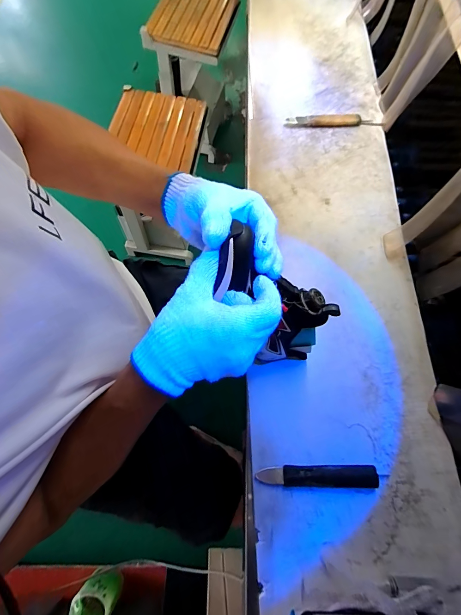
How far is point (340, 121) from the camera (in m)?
0.67
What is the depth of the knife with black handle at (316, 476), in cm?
43.2
